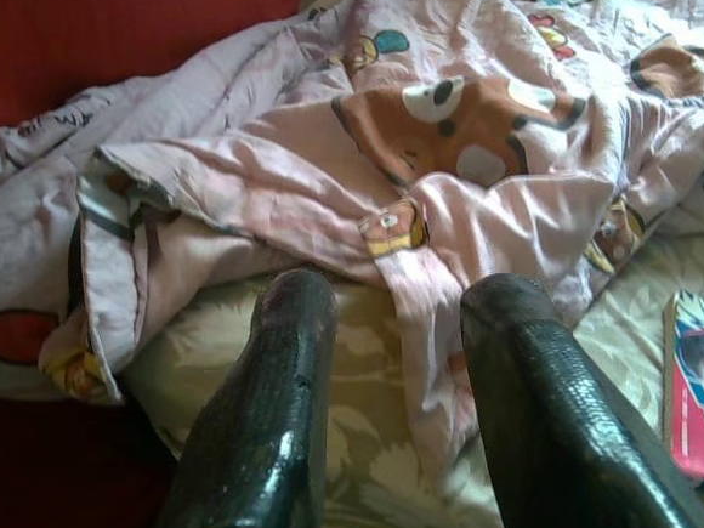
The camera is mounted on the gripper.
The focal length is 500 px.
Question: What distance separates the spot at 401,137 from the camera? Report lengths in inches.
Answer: Somewhere near 17.1 inches.

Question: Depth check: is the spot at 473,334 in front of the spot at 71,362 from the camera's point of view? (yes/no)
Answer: Yes.

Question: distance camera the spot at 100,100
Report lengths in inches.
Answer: The camera is 18.8 inches from the spot at 100,100.

